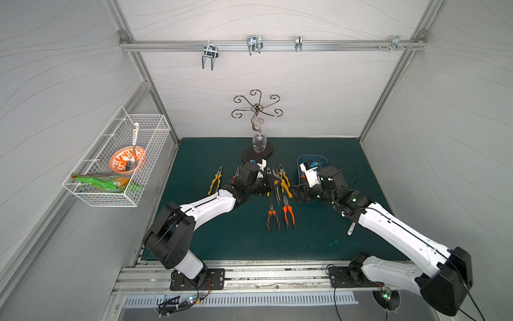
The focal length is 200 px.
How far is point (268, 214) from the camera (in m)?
0.914
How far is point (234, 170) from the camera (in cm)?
107.0
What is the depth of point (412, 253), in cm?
44.7
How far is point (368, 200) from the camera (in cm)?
55.0
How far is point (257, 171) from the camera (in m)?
0.684
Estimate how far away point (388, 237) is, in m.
0.486
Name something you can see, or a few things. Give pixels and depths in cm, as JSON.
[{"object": "orange combination pliers", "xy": [286, 207], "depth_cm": 92.9}, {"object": "black orange long nose pliers", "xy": [272, 211], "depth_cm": 92.0}, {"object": "dark oval stand base", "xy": [269, 148], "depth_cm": 116.6}, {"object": "clear wine glass", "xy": [259, 141], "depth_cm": 98.2}]
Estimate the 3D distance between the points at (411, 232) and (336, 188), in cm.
19.6
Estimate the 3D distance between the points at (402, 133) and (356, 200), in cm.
57.5
